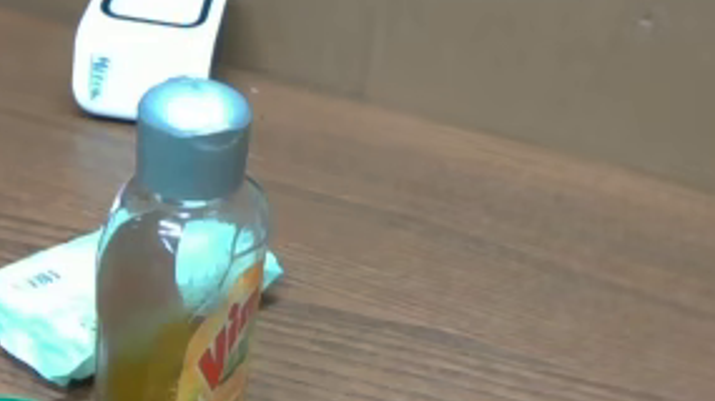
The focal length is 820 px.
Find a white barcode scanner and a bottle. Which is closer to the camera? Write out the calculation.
White barcode scanner: pixel (156, 6), depth: about 56.4 cm
Bottle: pixel (184, 231), depth: about 22.4 cm
Depths: 22.4 < 56.4
Answer: bottle
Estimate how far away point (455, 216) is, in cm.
51.3
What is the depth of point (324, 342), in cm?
38.7
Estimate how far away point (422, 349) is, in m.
0.394
